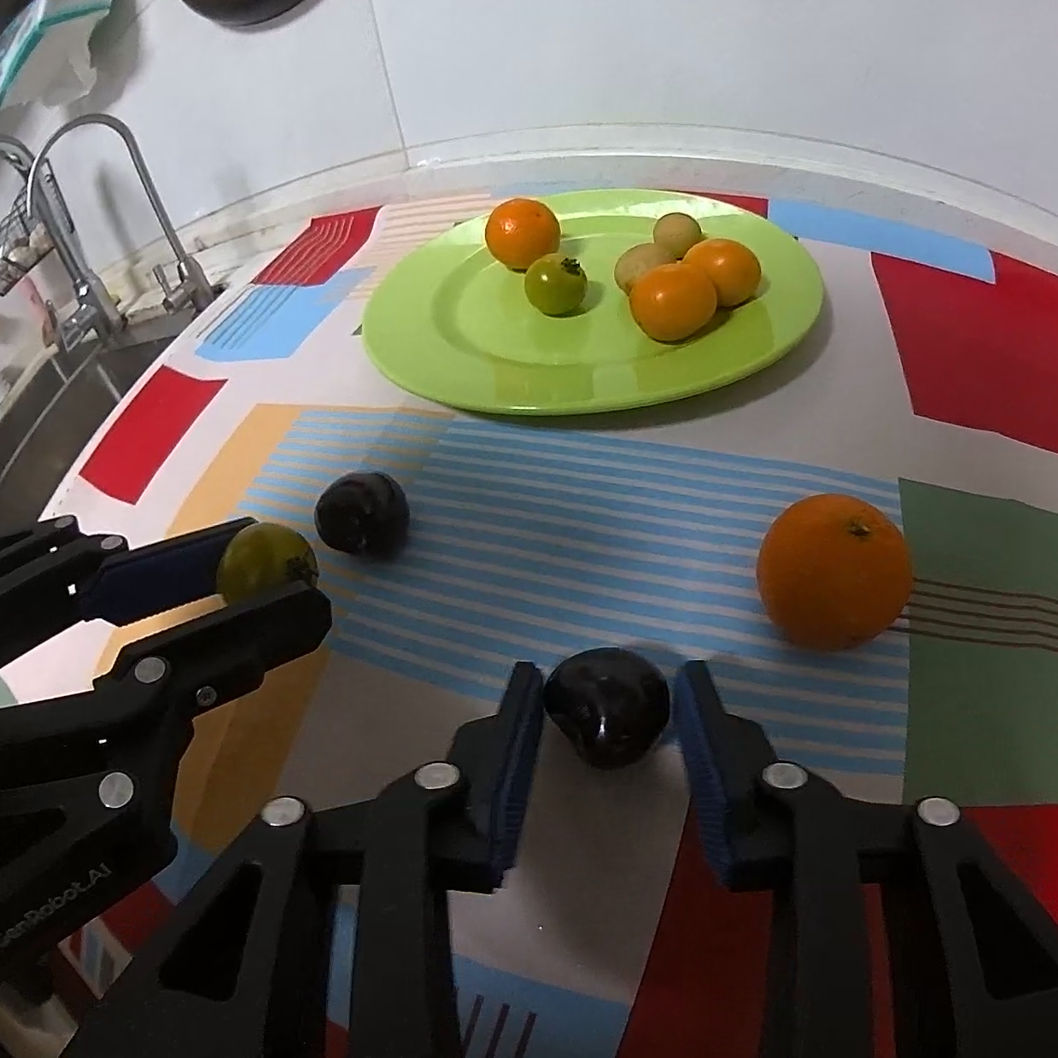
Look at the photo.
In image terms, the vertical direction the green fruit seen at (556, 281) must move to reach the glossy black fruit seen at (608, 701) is down.
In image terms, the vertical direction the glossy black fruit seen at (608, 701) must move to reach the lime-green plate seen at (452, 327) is up.
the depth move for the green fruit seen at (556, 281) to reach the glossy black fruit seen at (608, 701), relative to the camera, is closer
